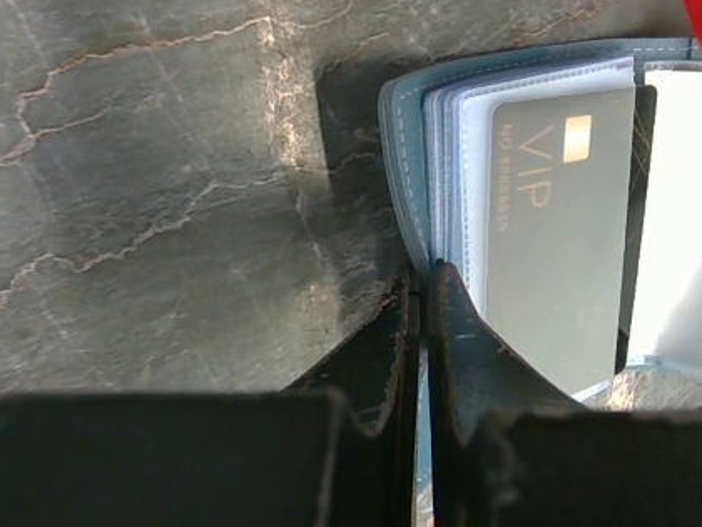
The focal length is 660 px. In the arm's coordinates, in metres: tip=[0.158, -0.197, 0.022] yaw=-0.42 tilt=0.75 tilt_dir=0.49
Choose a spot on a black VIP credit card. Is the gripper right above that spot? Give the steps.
Black VIP credit card: pixel (567, 161)
Going straight down, the gripper lands at: (394, 260)
Offset right in the image ≈ 0.035 m
Offset up in the image ≈ 0.025 m
Image right, in the arm's axes = (cos(yaw), sin(yaw)) = (cos(-0.42), sin(-0.42)) = (0.913, -0.408)
Image up, in the arm's axes = (-sin(yaw), cos(yaw)) = (0.408, 0.913)
Move = offset right · image right + offset up · image up = 0.035 · (0.913, -0.408) + 0.025 · (0.408, 0.913) = (0.042, 0.009) m
Goal = tip + move = (0.158, -0.197) + (0.042, 0.009) = (0.200, -0.188) m
Distance to move = √(0.042² + 0.009²) = 0.043 m
Lined up (within 0.02 m)? 0.043 ≥ 0.02, so no
